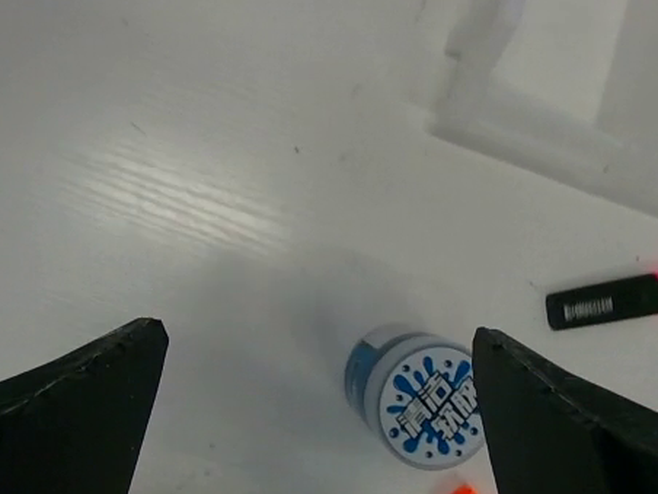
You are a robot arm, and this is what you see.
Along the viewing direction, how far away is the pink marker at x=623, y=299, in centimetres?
35.2 cm
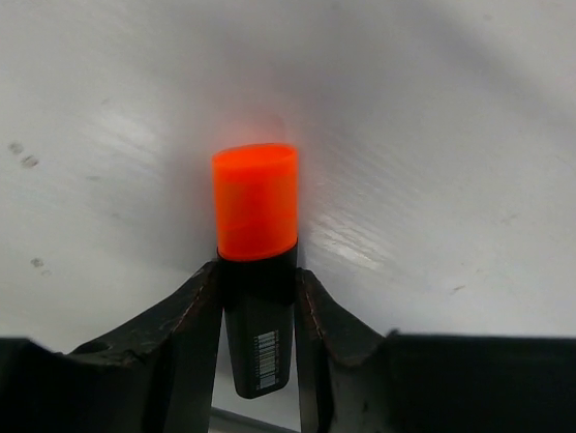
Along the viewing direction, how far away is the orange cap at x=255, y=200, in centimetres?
12.2 cm
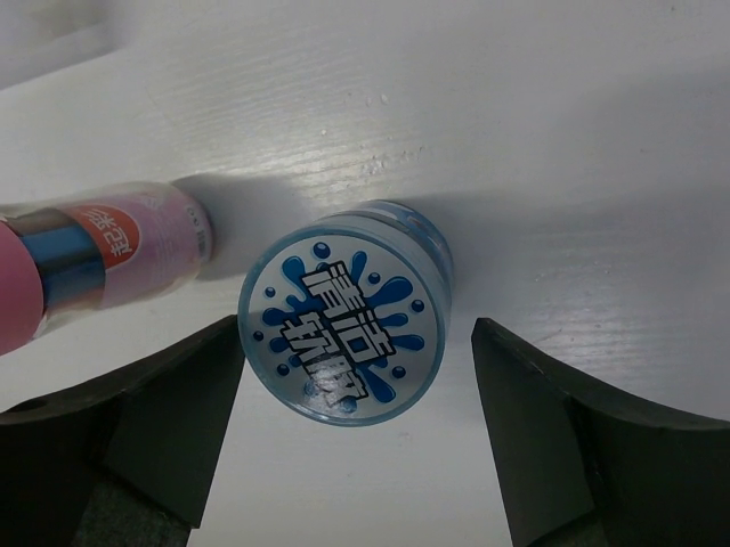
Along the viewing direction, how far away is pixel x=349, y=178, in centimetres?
18.8 cm
